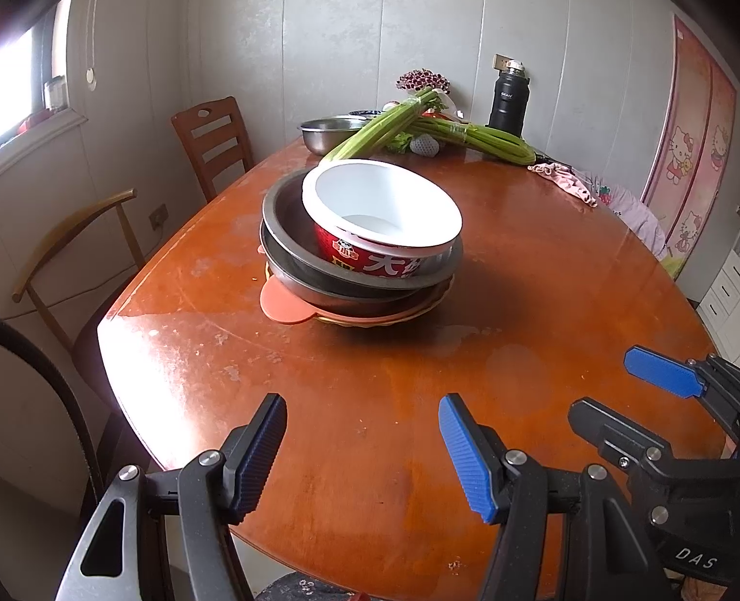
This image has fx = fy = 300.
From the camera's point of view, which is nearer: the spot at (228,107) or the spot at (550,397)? The spot at (550,397)
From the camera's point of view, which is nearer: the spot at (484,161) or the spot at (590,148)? The spot at (484,161)
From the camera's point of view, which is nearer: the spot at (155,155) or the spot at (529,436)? The spot at (529,436)
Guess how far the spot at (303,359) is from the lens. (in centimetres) 19.9 cm
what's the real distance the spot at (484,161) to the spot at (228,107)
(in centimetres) 106.8 cm
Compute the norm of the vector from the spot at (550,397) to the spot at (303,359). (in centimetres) 18.2 cm
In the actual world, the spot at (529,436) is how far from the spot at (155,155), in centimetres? 139.3 cm
